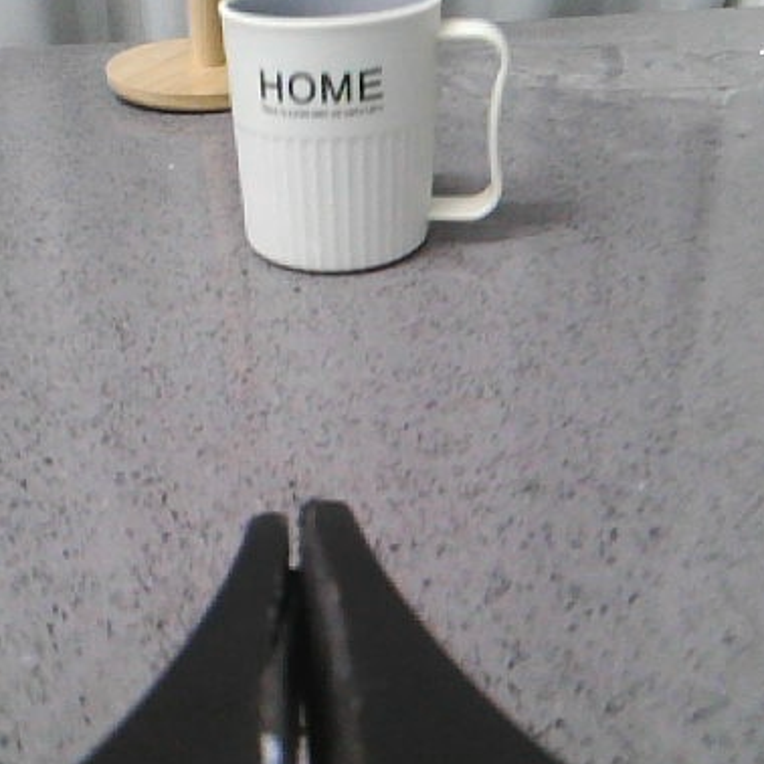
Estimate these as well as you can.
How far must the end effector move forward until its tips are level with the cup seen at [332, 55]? ~26.0 cm
